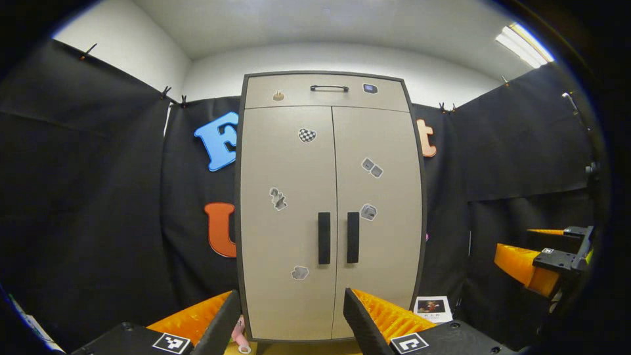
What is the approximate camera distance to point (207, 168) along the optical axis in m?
0.945

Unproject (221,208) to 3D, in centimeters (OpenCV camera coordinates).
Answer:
(-44.7, 16.0, 91.9)

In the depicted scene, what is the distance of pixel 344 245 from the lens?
19.83 inches

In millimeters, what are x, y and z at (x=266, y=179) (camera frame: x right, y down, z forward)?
(-121, 4, 517)

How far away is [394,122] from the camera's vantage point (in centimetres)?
57.6

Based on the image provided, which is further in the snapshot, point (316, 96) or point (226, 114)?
point (226, 114)

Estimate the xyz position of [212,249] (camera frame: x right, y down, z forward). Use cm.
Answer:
(-50.0, 39.0, 87.4)

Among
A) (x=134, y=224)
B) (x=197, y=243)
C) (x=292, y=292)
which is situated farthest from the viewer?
(x=197, y=243)

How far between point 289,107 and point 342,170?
0.803 ft

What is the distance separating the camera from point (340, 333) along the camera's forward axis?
1.517 feet

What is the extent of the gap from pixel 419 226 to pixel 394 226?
85 millimetres

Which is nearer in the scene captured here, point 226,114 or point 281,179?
point 281,179

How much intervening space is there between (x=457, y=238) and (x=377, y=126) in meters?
0.845

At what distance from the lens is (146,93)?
2.417 feet

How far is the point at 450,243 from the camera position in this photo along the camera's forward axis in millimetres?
890

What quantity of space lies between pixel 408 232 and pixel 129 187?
1079mm

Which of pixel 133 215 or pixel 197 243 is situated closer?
pixel 133 215

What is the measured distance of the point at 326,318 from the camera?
469mm

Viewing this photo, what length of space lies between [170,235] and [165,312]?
471mm

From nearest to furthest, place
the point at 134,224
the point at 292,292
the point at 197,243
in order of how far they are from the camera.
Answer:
1. the point at 292,292
2. the point at 134,224
3. the point at 197,243

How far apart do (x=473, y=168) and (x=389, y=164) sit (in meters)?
0.745

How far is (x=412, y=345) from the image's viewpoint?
5.5 centimetres

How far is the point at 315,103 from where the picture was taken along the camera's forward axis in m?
0.567
